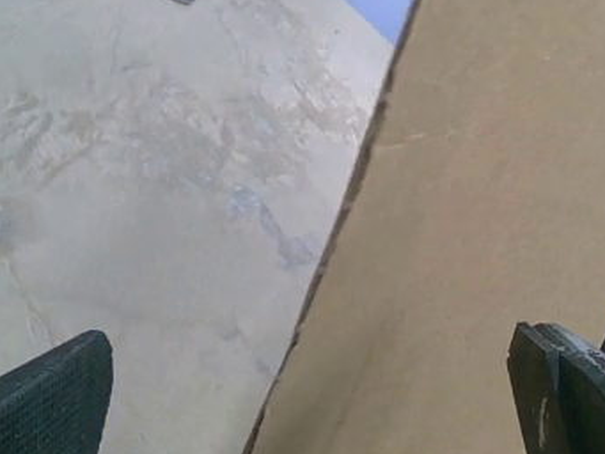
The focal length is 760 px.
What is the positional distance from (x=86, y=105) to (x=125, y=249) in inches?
3.29

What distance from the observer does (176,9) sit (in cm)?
48.4

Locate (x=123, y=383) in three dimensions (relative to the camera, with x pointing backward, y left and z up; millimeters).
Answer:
(-292, 66, -59)

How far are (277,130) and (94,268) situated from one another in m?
0.189

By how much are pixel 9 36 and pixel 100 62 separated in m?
0.047

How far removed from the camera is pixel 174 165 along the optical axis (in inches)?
15.30

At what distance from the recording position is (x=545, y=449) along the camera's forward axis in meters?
0.126

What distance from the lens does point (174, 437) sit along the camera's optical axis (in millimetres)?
292

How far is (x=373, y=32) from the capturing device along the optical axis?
0.687 m

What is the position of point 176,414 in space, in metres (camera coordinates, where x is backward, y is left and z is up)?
(-0.299, 0.048, -0.072)

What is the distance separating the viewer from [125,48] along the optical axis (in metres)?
0.423

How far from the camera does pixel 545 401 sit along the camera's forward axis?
12.6 cm

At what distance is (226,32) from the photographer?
50.9 centimetres

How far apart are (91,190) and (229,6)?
0.239m

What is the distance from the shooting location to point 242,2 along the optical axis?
552 mm

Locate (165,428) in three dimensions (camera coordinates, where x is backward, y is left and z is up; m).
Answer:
(-0.292, 0.050, -0.075)

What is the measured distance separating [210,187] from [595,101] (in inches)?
9.53
